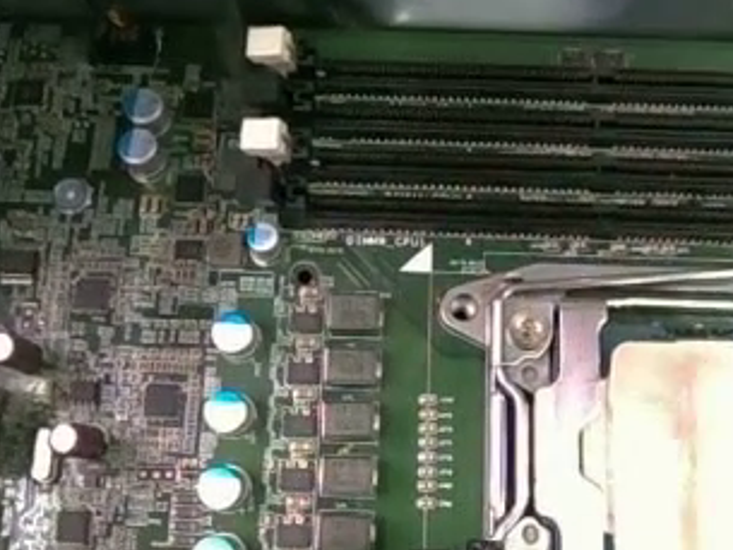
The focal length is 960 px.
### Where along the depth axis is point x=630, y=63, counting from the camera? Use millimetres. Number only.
203

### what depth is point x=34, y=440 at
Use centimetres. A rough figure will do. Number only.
19

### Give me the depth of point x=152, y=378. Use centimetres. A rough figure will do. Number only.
19

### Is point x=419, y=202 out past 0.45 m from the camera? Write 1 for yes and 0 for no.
0

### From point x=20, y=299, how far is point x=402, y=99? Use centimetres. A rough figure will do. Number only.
9

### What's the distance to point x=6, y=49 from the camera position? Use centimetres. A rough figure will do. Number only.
21

